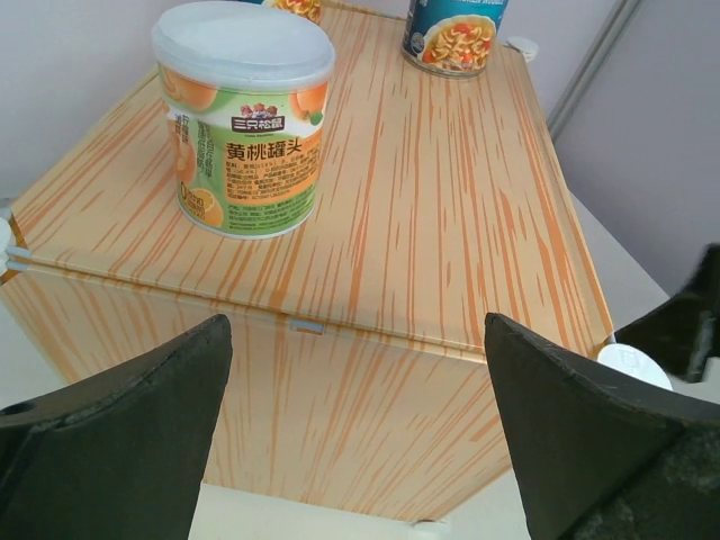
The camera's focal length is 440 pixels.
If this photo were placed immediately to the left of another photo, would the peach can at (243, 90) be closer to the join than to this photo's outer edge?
no
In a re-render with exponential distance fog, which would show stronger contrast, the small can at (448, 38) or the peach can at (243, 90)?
the peach can
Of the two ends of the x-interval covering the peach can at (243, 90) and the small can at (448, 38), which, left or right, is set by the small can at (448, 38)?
right
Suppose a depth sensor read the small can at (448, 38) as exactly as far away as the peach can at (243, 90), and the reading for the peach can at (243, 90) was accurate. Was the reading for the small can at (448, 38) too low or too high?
too low
